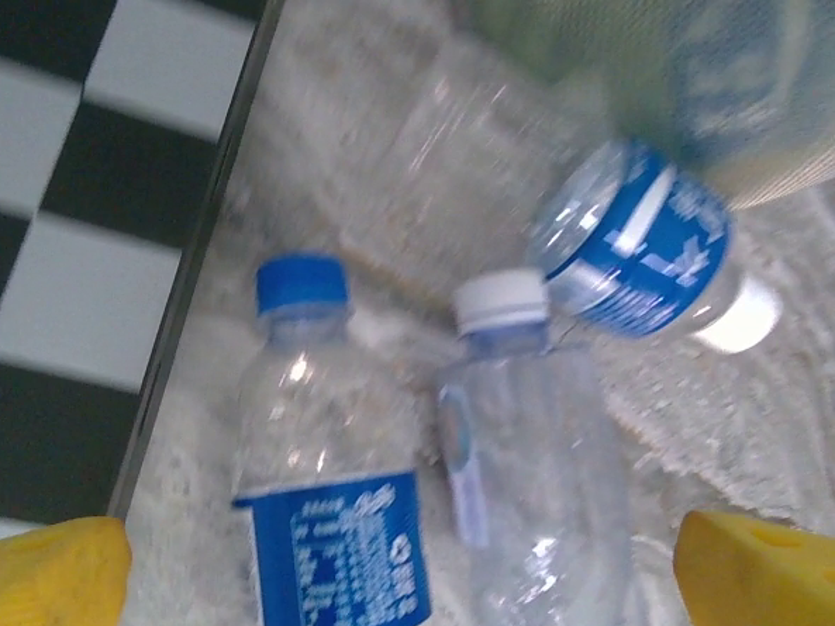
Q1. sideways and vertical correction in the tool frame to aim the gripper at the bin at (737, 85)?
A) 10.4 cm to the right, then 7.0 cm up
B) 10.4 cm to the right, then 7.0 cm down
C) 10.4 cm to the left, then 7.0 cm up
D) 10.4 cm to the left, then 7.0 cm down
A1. A)

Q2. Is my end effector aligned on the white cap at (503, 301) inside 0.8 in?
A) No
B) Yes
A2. A)

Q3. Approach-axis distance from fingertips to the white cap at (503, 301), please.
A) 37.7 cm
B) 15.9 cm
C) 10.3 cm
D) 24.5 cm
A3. C)

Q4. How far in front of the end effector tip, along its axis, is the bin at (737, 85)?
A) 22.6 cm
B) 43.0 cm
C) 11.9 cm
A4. C)

